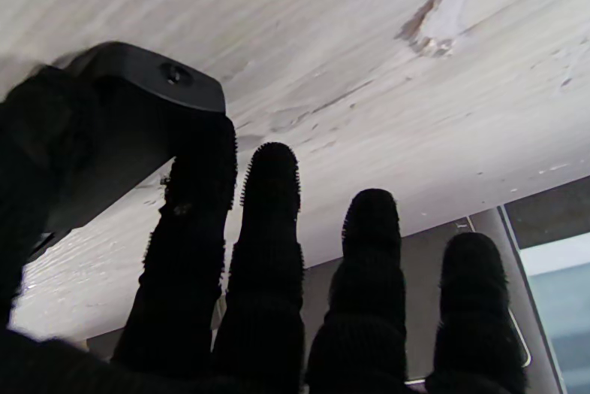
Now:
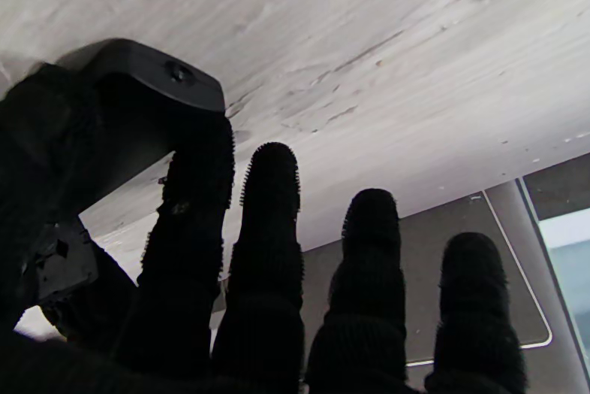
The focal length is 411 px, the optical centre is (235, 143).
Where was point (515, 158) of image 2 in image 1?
[493, 187]
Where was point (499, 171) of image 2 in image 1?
[479, 200]
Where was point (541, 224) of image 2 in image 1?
[521, 252]
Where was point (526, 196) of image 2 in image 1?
[508, 225]
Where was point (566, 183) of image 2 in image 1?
[543, 212]
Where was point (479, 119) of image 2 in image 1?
[451, 152]
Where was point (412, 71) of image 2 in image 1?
[383, 112]
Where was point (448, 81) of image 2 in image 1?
[418, 121]
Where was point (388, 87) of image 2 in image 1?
[363, 125]
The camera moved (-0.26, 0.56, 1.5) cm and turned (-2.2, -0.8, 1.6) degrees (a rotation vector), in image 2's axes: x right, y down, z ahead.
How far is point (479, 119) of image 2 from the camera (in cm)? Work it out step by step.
Same point in image 1: (451, 152)
Lens distortion: small
Without the rotation = (451, 152) rotated by (2.2, 0.8, -1.6) degrees = (458, 130)
Parallax in x = 458 - 479 = -21 px
Pixels from centre = 458 - 235 = 223 px
Depth = (focal length * move right - pixels from centre * move ahead) / parallax = (411 * (-0.26) - 223 * 1.5) / (-21) = (-106.86 - 334.5) / (-21) = -441.36 / (-21) = 21.0 cm
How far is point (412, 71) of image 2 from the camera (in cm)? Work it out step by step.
Same point in image 1: (383, 112)
Lens distortion: small
Without the rotation = (383, 112) rotated by (2.2, 0.8, -1.6) degrees = (389, 92)
Parallax in x = 389 - 412 = -23 px
Pixels from centre = 389 - 235 = 154 px
Depth = (focal length * move right - pixels from centre * move ahead) / parallax = (411 * (-0.26) - 154 * 1.5) / (-23) = (-106.86 - 231) / (-23) = -337.86 / (-23) = 14.7 cm
